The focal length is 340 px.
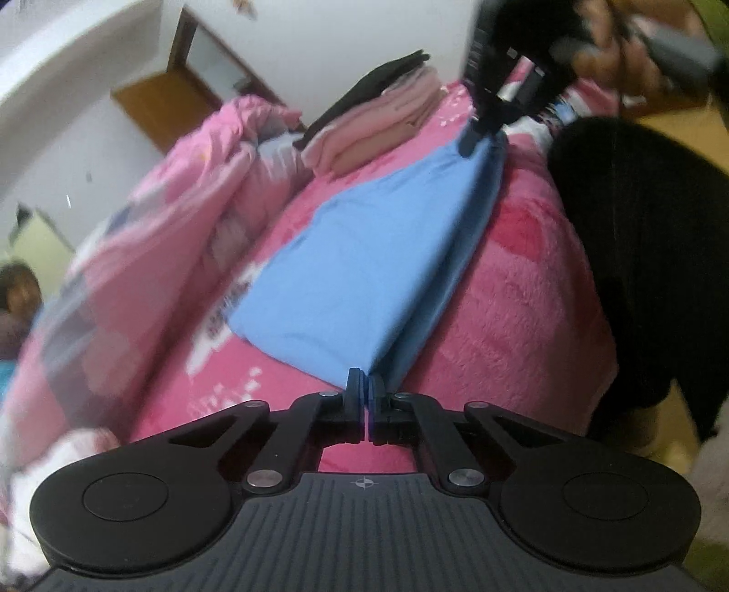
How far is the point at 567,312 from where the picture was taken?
7.74 inches

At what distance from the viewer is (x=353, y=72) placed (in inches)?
58.41

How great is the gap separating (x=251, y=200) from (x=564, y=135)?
71.8cm

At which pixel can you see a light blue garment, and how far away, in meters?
[365, 255], 0.269 meters

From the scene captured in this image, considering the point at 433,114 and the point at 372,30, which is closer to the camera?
the point at 433,114

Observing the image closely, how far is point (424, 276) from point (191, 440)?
153 millimetres

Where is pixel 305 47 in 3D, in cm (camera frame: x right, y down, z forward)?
(-33.4, -136.5, 144.6)

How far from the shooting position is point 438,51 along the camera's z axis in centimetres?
117.5

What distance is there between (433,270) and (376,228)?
4.10 inches

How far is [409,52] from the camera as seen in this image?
1.24 meters

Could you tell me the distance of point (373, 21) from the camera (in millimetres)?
1163

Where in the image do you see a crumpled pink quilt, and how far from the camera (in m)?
[151,246], 0.515 m

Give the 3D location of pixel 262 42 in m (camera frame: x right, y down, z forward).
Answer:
(-0.615, -1.513, 1.505)

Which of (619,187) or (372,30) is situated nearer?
(619,187)

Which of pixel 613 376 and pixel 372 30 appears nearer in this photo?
pixel 613 376

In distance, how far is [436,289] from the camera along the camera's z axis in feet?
0.65

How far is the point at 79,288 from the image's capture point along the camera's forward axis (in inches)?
17.14

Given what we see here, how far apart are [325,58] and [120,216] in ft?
4.91

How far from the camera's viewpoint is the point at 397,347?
7.10 inches
